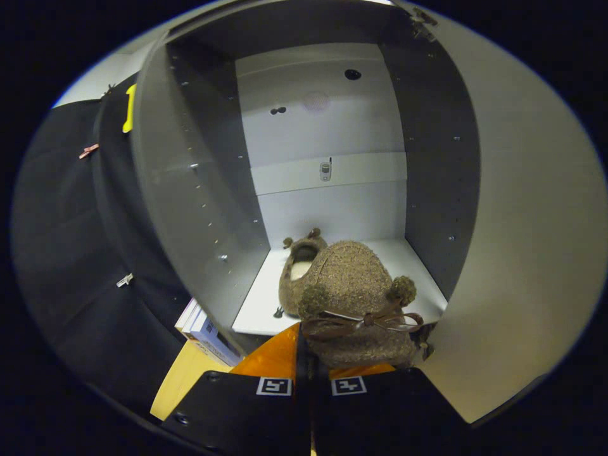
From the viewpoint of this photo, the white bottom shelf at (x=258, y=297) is 34.2 cm away.
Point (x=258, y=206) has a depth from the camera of 48.4 cm.
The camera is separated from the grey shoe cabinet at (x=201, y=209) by 27.9 cm.
